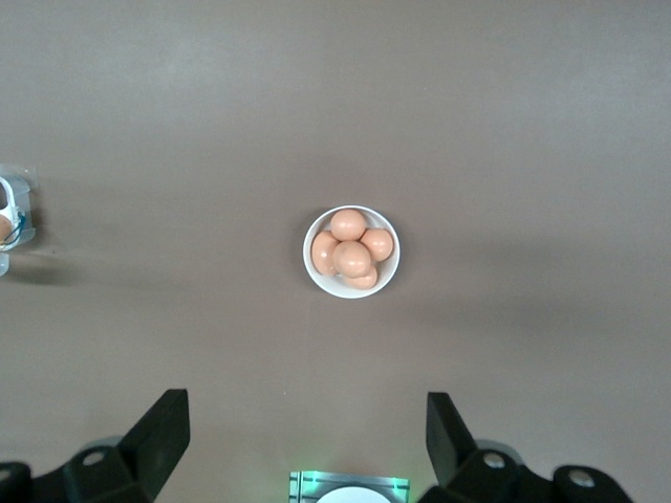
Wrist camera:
Query: Judging from the image, how far is the eggs seen at (352,255) from pixel (499,94)?
Result: 26.4 cm
Query: How much greater is the camera distance to pixel (625,409) than to the bowl seen at (309,263)?
Result: Estimated 8.7 cm.
Query: How far apart, point to point, are the bowl seen at (309,263) and pixel (294,112)?
Result: About 19.0 cm.
Query: Compute the depth of the eggs seen at (352,255) in camera coordinates.
Result: 47.8 cm, roughly.
Query: What is the distance between pixel (25,24) and pixel (438,214), measured point to point?
Result: About 56.1 cm.
